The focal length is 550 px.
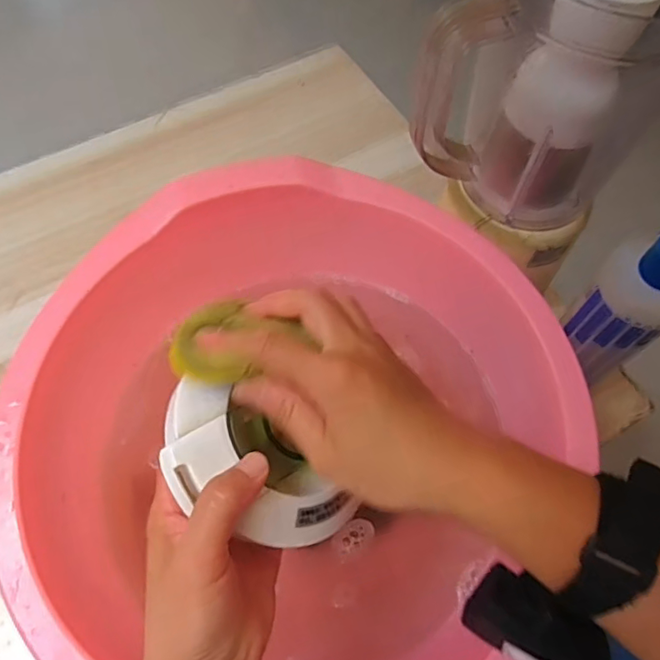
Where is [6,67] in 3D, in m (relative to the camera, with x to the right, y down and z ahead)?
(-0.899, -0.728, 1.582)

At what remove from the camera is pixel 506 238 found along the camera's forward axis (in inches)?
16.20

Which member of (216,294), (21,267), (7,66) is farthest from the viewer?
(7,66)

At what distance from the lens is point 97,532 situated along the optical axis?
390 mm

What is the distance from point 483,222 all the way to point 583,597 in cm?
26.3

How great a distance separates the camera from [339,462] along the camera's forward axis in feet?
0.856

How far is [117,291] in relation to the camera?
0.416 metres

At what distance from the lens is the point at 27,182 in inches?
24.92

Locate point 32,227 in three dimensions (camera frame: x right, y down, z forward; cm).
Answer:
(-32.6, -11.1, 61.8)

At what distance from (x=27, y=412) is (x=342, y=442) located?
21.9 cm

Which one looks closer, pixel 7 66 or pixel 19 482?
pixel 19 482

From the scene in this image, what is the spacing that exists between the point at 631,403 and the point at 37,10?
189.2 cm

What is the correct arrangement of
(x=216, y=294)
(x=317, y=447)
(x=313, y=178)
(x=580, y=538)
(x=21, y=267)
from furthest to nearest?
(x=21, y=267) → (x=216, y=294) → (x=313, y=178) → (x=317, y=447) → (x=580, y=538)

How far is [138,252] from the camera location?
0.419 meters

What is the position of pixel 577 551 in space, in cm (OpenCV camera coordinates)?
(10.7, 9.5, 23.1)

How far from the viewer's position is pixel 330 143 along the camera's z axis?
0.655m

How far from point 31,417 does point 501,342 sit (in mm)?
327

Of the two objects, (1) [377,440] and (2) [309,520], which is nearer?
(1) [377,440]

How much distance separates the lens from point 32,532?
320mm

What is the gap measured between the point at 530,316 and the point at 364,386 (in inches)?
6.83

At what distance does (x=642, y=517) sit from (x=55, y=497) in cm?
34.1

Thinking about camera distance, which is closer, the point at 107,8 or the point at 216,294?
the point at 216,294

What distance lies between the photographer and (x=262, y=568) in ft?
0.939
